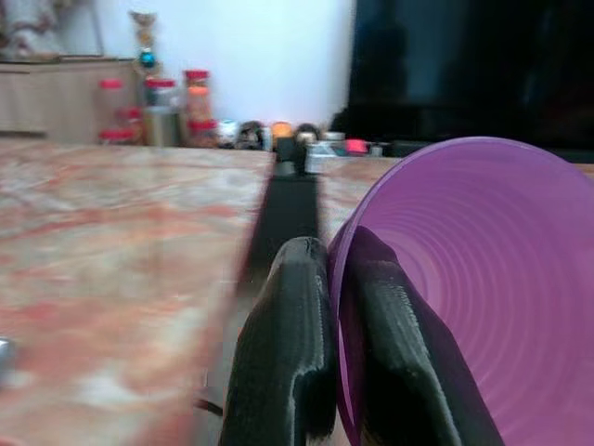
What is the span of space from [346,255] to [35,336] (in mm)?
335

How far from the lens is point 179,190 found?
0.64 metres

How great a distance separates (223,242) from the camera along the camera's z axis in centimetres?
46.8

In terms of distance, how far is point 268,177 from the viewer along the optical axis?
75.7 cm

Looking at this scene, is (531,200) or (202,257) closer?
(531,200)

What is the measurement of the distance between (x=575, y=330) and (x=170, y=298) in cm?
32.6

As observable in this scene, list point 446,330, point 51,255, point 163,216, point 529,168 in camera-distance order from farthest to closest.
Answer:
1. point 163,216
2. point 51,255
3. point 529,168
4. point 446,330

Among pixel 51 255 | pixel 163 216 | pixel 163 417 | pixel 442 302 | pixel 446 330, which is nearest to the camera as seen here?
pixel 446 330

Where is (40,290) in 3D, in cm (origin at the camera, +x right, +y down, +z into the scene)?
(-25.5, 6.7, 36.6)

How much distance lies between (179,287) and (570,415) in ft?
1.11

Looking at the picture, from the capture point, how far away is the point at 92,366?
28.1cm

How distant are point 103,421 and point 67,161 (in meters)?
0.75

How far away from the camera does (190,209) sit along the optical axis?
56.2cm

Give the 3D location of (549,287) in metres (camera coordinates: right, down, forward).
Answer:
(0.079, 0.021, 0.119)

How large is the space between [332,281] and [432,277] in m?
0.09

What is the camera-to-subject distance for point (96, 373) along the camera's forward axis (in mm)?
276

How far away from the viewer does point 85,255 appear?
0.43m

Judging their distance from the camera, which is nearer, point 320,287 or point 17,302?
point 320,287

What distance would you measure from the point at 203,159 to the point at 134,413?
0.69 m

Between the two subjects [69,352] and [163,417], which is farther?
[69,352]

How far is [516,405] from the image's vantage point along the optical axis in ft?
0.36

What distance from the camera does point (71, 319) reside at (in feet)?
1.08

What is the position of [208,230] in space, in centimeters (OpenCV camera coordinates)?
(-12.2, 1.2, 49.7)
